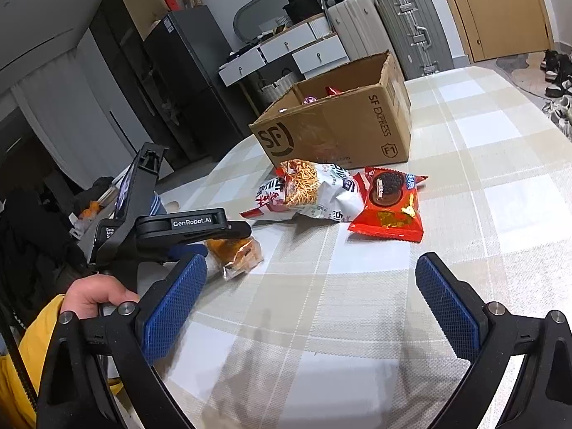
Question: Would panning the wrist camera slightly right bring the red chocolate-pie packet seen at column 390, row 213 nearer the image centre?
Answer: Yes.

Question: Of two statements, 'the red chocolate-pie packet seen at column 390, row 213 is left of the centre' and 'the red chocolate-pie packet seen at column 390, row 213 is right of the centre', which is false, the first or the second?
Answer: The first.

